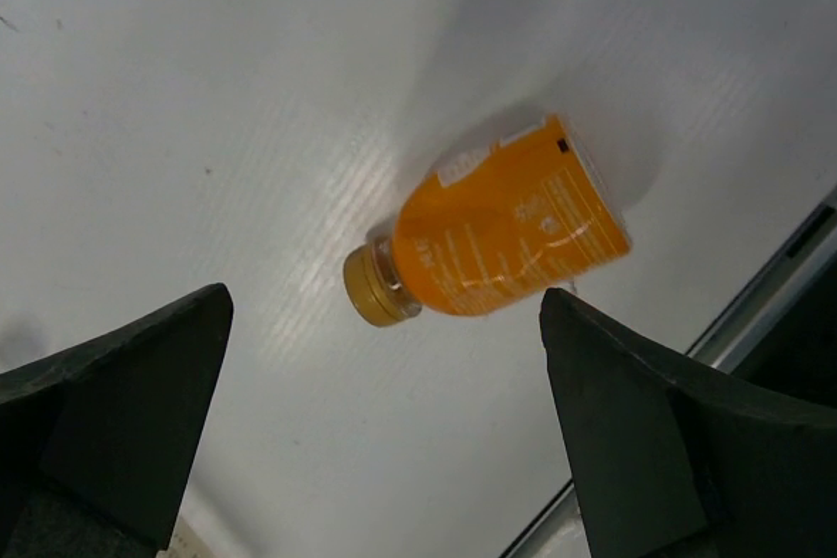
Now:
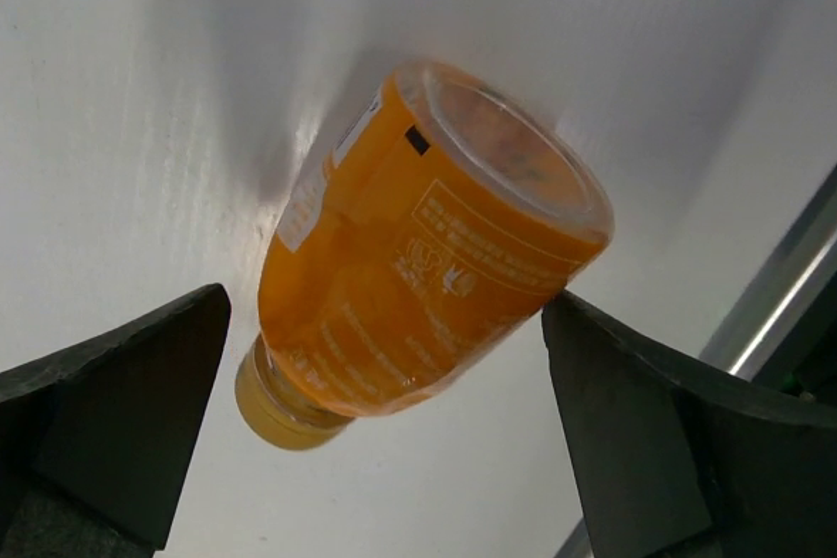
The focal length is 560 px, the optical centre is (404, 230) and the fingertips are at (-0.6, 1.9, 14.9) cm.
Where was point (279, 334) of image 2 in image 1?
[414, 228]
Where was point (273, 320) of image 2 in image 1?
[414, 220]
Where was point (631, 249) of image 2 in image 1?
[640, 263]
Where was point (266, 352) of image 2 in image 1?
[385, 244]
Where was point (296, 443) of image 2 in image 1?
[376, 318]
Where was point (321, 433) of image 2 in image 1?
[397, 313]
